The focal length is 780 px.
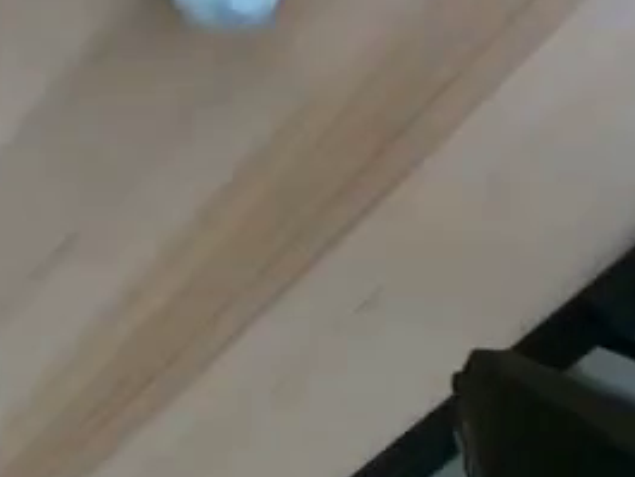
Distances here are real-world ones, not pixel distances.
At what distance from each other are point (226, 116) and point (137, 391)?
0.254 ft

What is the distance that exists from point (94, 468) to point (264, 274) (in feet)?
0.242

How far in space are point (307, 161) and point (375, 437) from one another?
9.2cm

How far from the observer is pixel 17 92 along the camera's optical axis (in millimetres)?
152

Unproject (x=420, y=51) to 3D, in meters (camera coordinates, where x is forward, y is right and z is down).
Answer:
(0.176, 0.021, -0.041)

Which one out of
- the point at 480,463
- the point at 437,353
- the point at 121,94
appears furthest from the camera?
the point at 437,353

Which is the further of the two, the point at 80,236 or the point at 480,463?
the point at 80,236

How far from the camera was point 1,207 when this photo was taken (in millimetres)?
162

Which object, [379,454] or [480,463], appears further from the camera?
[379,454]

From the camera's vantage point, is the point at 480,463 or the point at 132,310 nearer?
the point at 480,463

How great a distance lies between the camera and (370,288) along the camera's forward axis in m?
0.203

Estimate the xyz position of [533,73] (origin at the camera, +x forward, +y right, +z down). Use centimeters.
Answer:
(18.7, 4.7, -3.7)

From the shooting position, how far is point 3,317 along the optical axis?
0.574ft

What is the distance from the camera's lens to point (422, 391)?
0.226 m

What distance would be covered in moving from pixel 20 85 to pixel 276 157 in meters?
0.059

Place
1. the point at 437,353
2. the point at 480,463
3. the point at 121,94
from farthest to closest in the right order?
the point at 437,353
the point at 121,94
the point at 480,463

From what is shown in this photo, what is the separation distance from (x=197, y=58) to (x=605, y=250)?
0.399 feet

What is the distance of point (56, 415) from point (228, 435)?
4.8cm

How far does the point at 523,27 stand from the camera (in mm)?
181

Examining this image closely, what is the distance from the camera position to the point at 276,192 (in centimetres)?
18.2

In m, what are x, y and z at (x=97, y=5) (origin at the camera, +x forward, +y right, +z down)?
(0.149, -0.044, -0.046)

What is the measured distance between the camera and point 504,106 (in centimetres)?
19.0

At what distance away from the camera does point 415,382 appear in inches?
8.83
